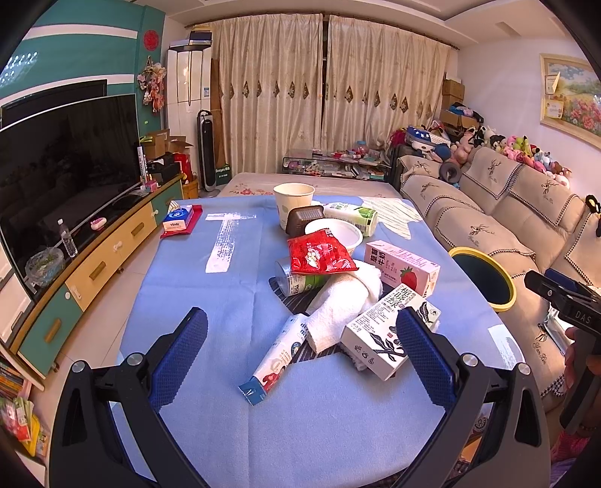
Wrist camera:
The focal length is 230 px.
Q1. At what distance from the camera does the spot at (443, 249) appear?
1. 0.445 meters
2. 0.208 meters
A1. 1

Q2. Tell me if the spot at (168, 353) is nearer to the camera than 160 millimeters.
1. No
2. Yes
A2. 2

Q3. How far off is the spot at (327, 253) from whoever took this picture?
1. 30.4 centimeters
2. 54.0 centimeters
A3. 1

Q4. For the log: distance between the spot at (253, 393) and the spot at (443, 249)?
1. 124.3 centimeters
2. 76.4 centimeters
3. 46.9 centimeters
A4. 3

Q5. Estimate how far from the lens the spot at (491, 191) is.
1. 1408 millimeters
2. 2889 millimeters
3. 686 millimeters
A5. 1

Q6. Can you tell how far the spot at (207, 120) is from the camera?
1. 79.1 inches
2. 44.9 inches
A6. 1

